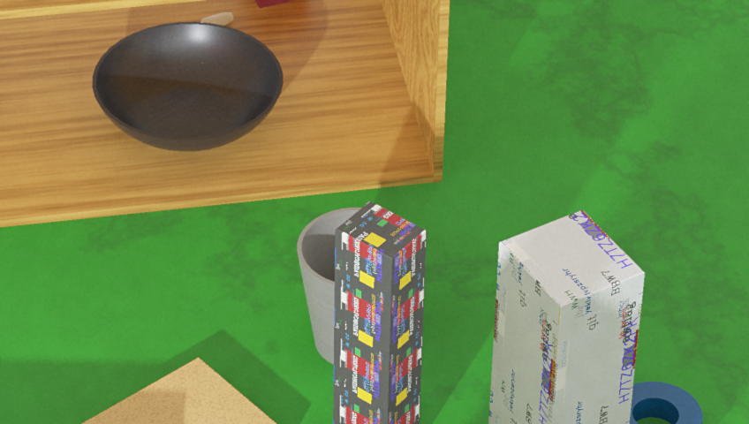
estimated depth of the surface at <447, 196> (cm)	224
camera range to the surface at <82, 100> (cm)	231
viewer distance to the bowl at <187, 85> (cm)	232
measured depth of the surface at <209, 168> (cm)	225
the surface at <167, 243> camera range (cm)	219
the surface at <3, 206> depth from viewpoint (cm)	221
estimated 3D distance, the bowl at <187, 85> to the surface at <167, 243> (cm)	17
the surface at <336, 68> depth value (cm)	234
